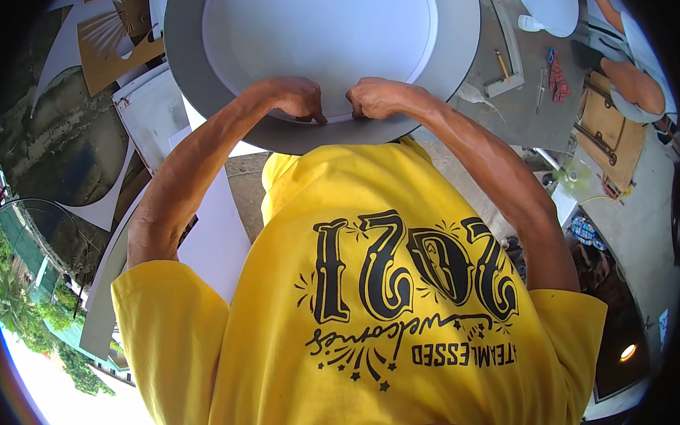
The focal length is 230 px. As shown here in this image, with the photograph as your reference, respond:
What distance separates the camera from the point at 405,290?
158mm

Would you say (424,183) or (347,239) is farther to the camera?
(424,183)

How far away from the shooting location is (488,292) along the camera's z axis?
161 mm

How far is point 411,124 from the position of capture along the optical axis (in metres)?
0.34

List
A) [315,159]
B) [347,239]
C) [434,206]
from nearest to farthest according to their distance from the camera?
[347,239], [434,206], [315,159]

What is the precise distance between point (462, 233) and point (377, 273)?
3.75 inches

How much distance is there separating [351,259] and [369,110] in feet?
0.77

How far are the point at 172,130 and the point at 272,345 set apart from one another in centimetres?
121.5

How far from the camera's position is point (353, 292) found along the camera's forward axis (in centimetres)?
16.7

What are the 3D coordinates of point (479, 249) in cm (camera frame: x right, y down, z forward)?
(12.8, 3.4, 18.1)

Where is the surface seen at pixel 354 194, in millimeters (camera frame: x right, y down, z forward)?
(15, -18, 234)

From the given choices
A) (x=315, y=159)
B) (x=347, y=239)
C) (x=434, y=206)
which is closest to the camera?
(x=347, y=239)

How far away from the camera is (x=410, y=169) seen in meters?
0.26

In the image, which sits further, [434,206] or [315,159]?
[315,159]

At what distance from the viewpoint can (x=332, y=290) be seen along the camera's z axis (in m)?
0.17

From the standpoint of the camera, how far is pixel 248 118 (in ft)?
0.81

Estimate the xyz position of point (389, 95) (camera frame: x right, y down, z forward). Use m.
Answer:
(0.067, -0.158, 0.276)

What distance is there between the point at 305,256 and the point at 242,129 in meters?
0.18

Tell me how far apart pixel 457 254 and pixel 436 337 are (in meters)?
0.09

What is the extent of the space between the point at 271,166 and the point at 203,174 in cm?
20.9

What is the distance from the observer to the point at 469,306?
15.4cm

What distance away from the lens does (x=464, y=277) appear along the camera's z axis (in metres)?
0.18
